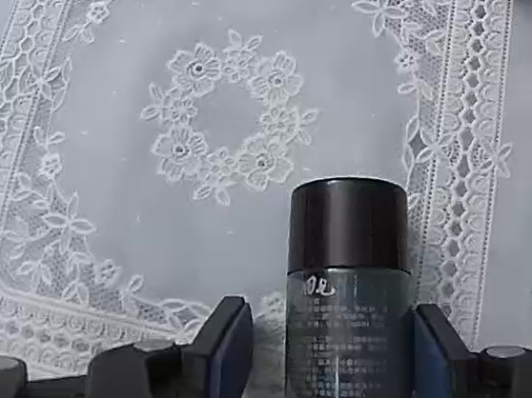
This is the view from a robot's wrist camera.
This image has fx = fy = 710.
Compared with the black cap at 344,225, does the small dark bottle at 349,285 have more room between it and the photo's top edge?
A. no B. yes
B
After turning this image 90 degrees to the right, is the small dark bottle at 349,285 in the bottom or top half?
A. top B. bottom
B
